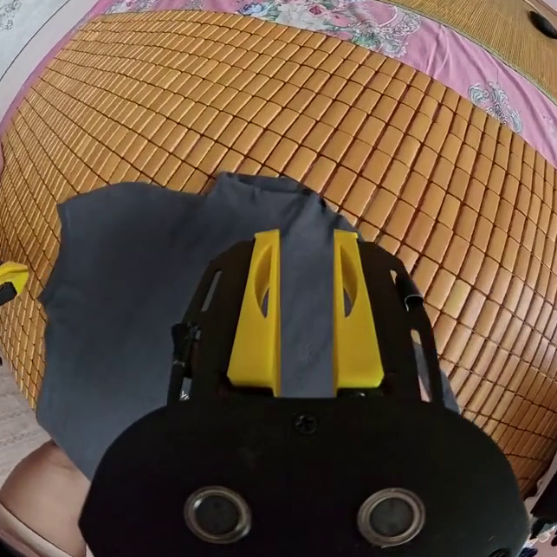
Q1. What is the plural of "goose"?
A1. The plural of "goose" is "geese".

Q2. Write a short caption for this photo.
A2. A yellow-fingered gripper reaches over a dark garment on a tiled mat.

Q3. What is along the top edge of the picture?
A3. It is pink fabric with a floral pattern.

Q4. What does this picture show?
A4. A black gripper with yellow fingers is held over a dark grey garment lying on a mat of brown tiles, with pink floral fabric behind it.

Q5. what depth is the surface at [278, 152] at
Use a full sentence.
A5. In camera coordinates, the surface at [278, 152] has a depth of 22.2cm.

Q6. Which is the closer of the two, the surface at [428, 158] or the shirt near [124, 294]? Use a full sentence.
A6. Between the surface at [428, 158] and the shirt near [124, 294], the lens is nearest to the surface at [428, 158].

